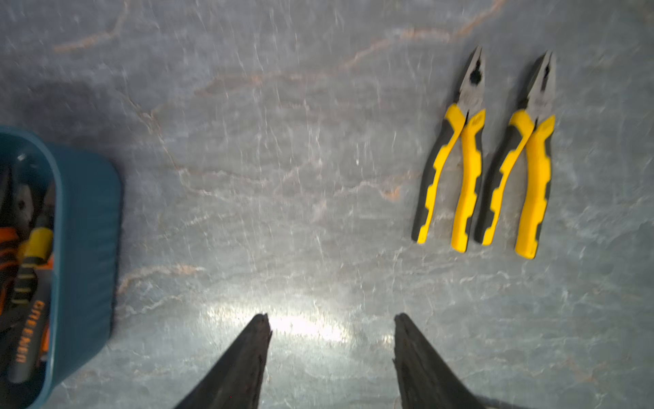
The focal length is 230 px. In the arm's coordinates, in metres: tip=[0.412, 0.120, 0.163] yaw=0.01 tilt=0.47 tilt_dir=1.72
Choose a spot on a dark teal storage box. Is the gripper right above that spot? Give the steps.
Dark teal storage box: at (87, 213)
Going straight down, the gripper lands at: (339, 250)
Offset right in the image ≈ -0.237 m
Offset up in the image ≈ 0.036 m
Image right, in the arm's axes = (cos(yaw), sin(yaw)) = (cos(0.01), sin(0.01)) = (1.000, 0.010)
Image up, in the arm's axes = (-sin(yaw), cos(yaw)) = (-0.010, 1.000)
Move = offset right * image right + offset up * image up = -0.237 * (1.000, 0.010) + 0.036 * (-0.010, 1.000) = (-0.237, 0.034) m
Target = tip + move = (0.412, 0.120) + (-0.237, 0.034) = (0.175, 0.154) m
Distance to move = sqrt((-0.237)^2 + 0.034^2) = 0.239 m
Lined up (within 0.02 m)? 0.239 >= 0.02, so no
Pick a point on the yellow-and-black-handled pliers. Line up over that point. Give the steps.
Yellow-and-black-handled pliers: at (464, 121)
Going straight down, the gripper lands at: (339, 250)
Offset right in the image ≈ 0.115 m
Offset up in the image ≈ 0.119 m
Image right, in the arm's axes = (cos(yaw), sin(yaw)) = (cos(0.01), sin(0.01)) = (1.000, 0.010)
Image up, in the arm's axes = (-sin(yaw), cos(yaw)) = (-0.010, 1.000)
Move = offset right * image right + offset up * image up = 0.115 * (1.000, 0.010) + 0.119 * (-0.010, 1.000) = (0.114, 0.120) m
Target = tip + move = (0.412, 0.120) + (0.114, 0.120) = (0.526, 0.240) m
Distance to move = sqrt(0.114^2 + 0.120^2) = 0.166 m
Lined up already (within 0.02 m)? 0.166 >= 0.02, so no
